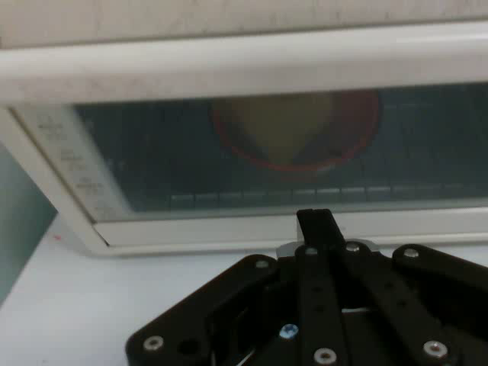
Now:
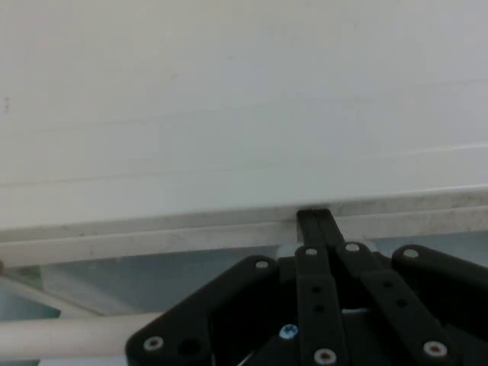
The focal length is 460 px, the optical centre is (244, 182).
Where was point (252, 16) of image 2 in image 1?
out of view
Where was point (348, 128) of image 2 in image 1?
out of view
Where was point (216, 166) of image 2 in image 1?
out of view
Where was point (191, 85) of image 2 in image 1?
out of view
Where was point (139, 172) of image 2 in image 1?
out of view
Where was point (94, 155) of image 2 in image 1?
out of view
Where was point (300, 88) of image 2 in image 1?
out of view
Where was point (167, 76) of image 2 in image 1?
out of view
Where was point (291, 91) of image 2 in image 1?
out of view
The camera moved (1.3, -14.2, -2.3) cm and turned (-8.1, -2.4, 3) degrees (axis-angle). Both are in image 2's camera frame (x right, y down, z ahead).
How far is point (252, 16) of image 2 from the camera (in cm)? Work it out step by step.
In image 1: out of view, so can't triangulate
Estimated depth ≈ 25.5 cm
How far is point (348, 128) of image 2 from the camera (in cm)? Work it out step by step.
In image 1: out of view, so can't triangulate
Estimated depth ≈ 21.5 cm
